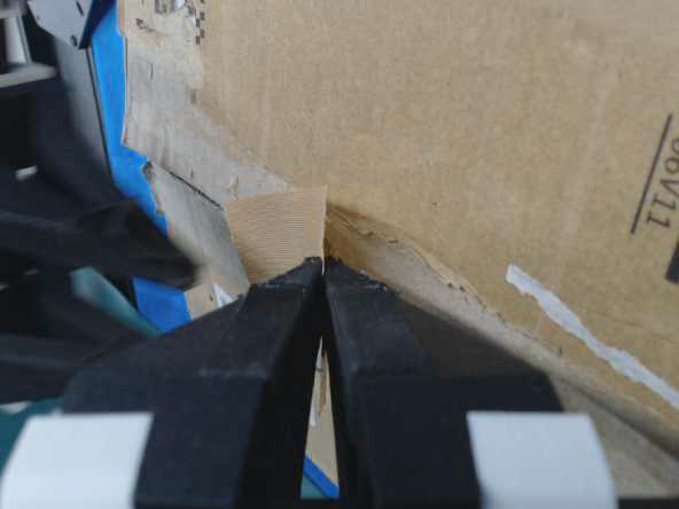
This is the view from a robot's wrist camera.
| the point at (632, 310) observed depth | 115 mm |
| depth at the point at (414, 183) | 148 mm |
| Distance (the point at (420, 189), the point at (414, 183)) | 2 mm |
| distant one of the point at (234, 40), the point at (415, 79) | The point at (234, 40) |
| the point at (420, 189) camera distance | 147 mm |
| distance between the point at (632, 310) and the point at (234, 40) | 121 mm |
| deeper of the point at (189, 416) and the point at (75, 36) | The point at (75, 36) |
